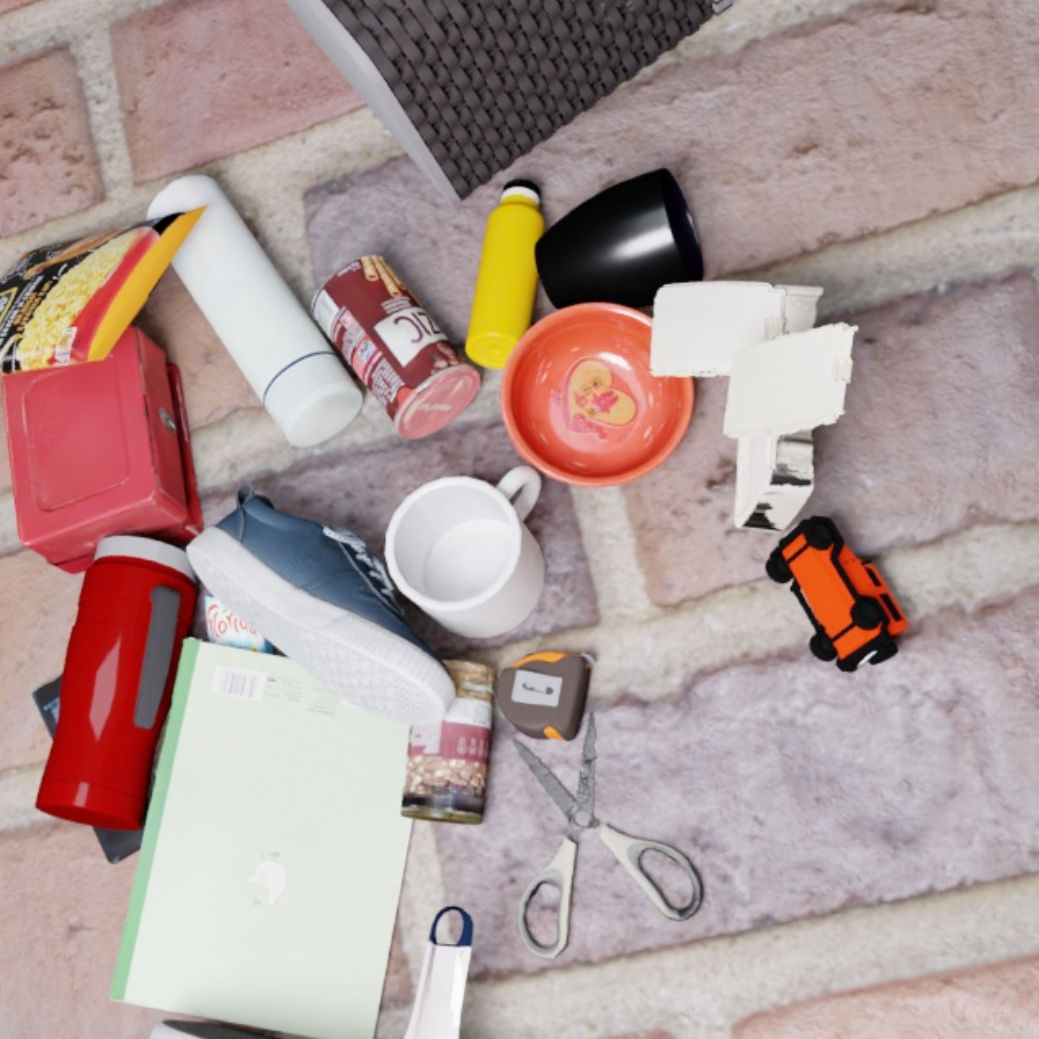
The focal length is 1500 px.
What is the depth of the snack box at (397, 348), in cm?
108.6
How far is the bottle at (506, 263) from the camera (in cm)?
107.8
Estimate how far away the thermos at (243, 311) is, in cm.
113.4
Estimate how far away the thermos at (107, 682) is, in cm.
106.4
